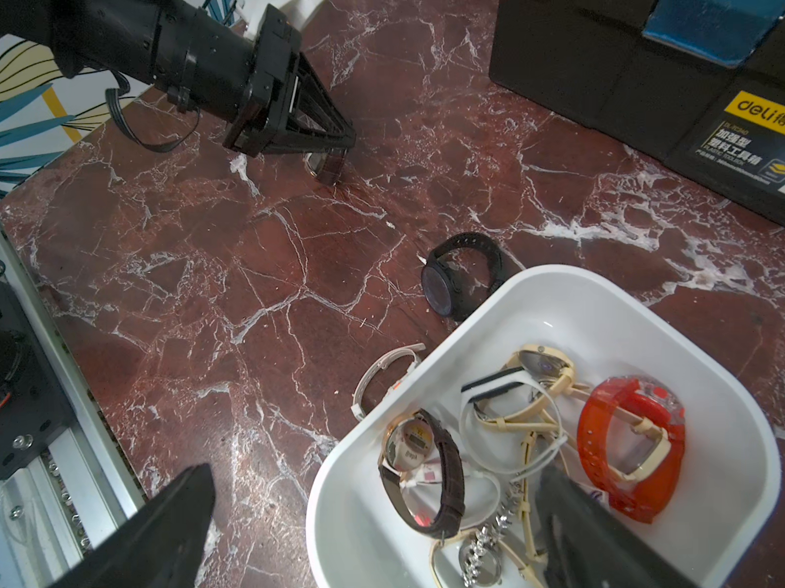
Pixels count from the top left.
Query: Where's the storage box at pixel column 585, row 287 relative to the claw, left or right?
Result: Right
Query: Operator question: is the brown-strap watch at pixel column 325, row 167 on the right of the gripper? Yes or no?
Result: No
Query: gripper pushed 0.1 m where it points... still short of the brown-strap watch at pixel column 325, row 167? Yes or no?
Result: Yes
Query: If the hand keeps moving straight where it points, how far until the fingertips are level with the storage box at pixel column 585, row 287? In meters, please.
Result: 0.144 m
Query: To have my jaws aim straight at the brown-strap watch at pixel column 325, row 167, which way in my camera view: up or down?
Result: Up
